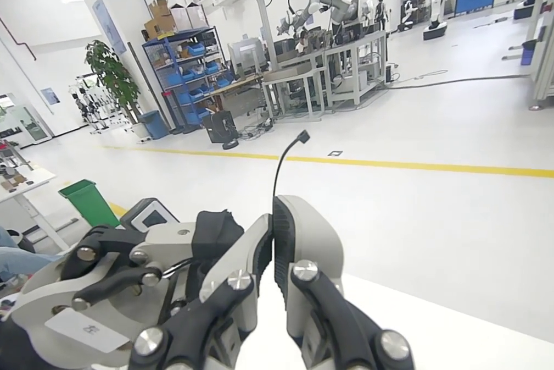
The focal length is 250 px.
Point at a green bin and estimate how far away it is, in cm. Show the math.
Position in the image: (83, 193)
Endpoints: (81, 214), (100, 195)
Span in pixels = √((100 − 81)² + (214 − 195)²) = 27 px
Real span ≈ 24.2 cm
Depth = focal length × real span ÷ span in pixels = 250 × 24.2 ÷ 27 = 224.1 cm
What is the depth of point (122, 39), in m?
3.830
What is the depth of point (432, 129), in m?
2.297
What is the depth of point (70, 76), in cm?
566.6
